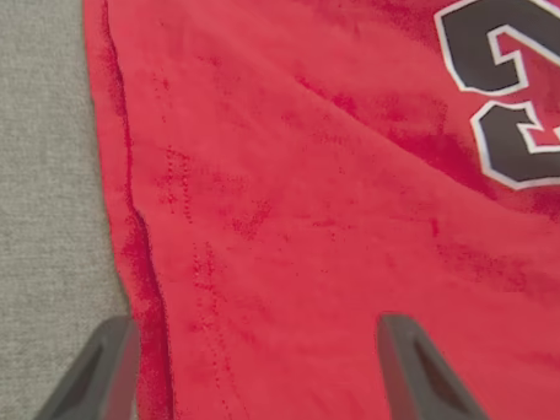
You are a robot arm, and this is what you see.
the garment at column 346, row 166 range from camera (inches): 9
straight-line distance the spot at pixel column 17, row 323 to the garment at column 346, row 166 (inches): 5
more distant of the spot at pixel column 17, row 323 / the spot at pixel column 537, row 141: spot at pixel column 537, row 141
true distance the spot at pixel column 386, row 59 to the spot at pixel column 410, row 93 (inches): 1
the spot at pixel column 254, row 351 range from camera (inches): 6
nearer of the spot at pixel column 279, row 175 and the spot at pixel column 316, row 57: spot at pixel column 279, row 175
